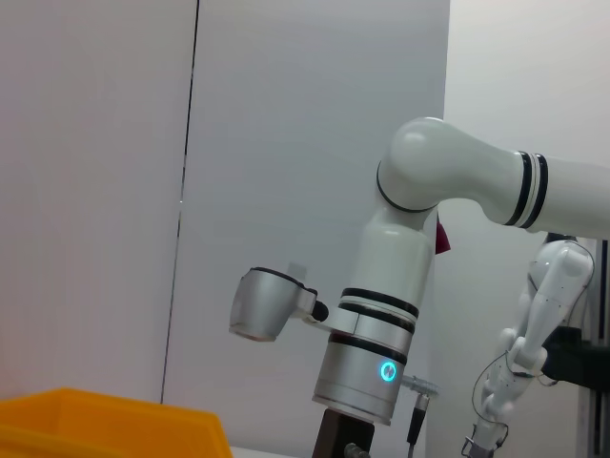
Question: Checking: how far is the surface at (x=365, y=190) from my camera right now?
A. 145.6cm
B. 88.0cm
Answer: B

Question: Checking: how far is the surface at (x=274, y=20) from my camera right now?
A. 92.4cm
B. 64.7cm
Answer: A

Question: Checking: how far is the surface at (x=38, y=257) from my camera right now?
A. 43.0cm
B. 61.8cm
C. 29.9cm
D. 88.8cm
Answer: B

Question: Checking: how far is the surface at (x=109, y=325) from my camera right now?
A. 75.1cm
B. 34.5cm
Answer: A

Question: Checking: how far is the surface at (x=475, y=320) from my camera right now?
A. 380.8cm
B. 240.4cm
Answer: B

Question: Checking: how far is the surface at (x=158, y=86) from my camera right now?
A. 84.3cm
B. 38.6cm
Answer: A

